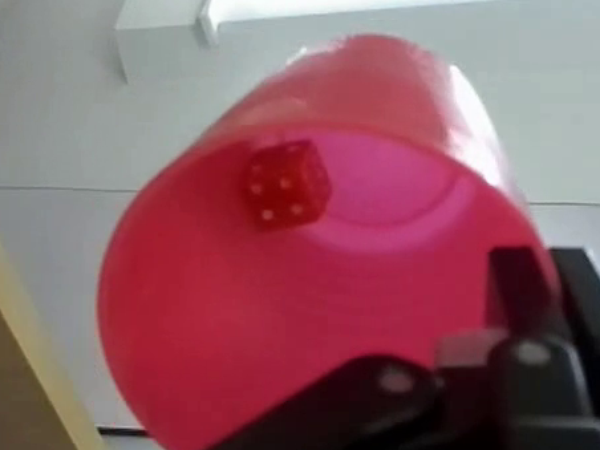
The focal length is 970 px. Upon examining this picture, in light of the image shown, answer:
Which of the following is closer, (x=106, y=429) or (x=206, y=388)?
(x=206, y=388)

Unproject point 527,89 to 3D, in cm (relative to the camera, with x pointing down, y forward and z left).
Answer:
(-18.1, 127.9, -30.4)

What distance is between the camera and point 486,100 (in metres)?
1.282

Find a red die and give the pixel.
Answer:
[286,187]

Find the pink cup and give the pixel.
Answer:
[296, 319]

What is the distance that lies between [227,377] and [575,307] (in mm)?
81

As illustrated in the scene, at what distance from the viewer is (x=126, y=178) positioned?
127.8cm

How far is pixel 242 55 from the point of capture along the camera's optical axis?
141.1 centimetres

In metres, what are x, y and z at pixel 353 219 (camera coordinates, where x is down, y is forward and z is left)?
(-0.001, 0.234, -0.013)

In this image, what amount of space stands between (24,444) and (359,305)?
0.578 m

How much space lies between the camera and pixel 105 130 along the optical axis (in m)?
1.375

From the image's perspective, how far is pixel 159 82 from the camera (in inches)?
56.71

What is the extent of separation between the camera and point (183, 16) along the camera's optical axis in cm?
140.8

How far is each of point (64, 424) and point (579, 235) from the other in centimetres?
60.9

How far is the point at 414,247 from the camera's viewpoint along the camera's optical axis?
0.749ft

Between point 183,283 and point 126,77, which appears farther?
point 126,77

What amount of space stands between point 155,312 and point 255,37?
1236 mm

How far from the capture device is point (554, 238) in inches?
42.17

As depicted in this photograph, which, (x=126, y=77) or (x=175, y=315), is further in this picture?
(x=126, y=77)
